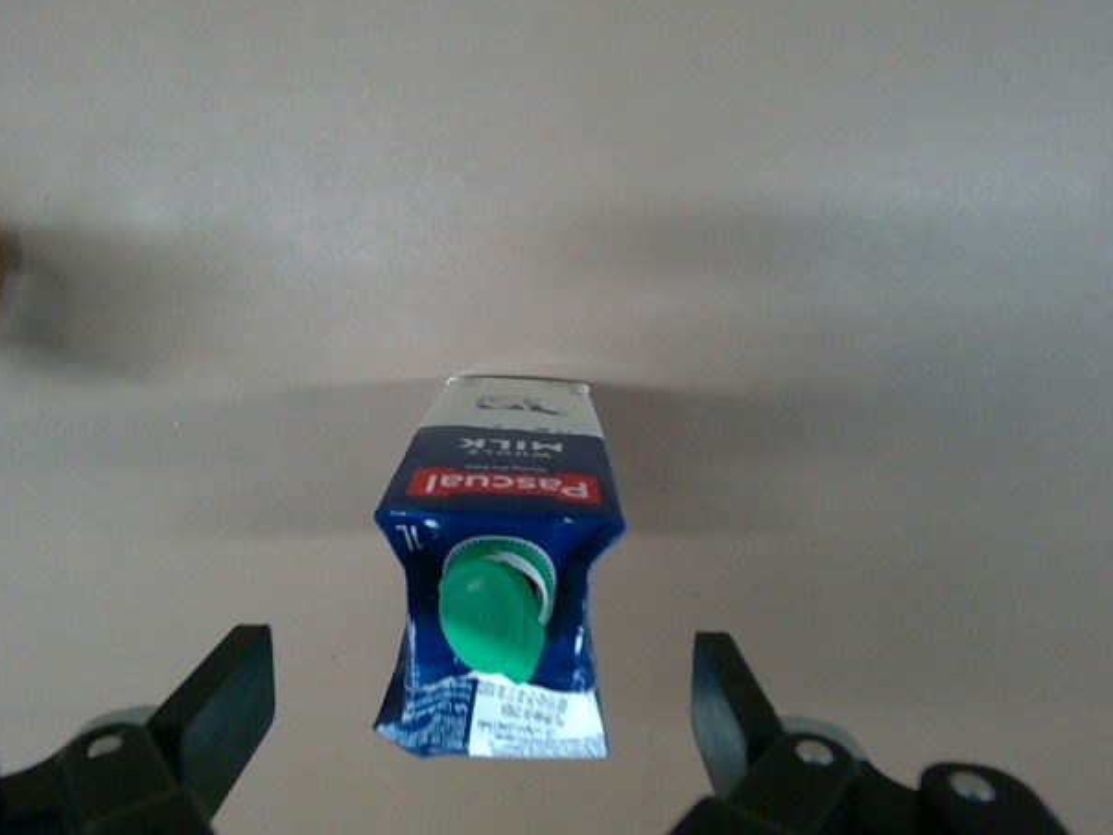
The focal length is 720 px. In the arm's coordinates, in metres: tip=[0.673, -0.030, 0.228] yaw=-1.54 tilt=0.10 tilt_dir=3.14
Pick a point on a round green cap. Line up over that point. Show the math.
Round green cap: pixel (489, 605)
Where the gripper would land: (489, 628)
Error right in the image ≈ 0.000 m
Error up in the image ≈ 0.006 m
Image right, in the arm's axes = (cos(yaw), sin(yaw)) = (cos(-1.54), sin(-1.54)) = (0.031, -1.000)
Image up, in the arm's axes = (-sin(yaw), cos(yaw)) = (1.000, 0.031)
Move = error right * image right + error up * image up = 0.000 * (0.031, -1.000) + 0.006 * (1.000, 0.031) = (0.006, 0.000) m
New position = tip + move = (0.673, -0.030) + (0.006, 0.000) = (0.679, -0.030) m
Length of the move = sqrt(0.006^2 + 0.000^2) = 0.006 m
Lined up before the move (within 0.02 m)? 0.006 < 0.02, so yes
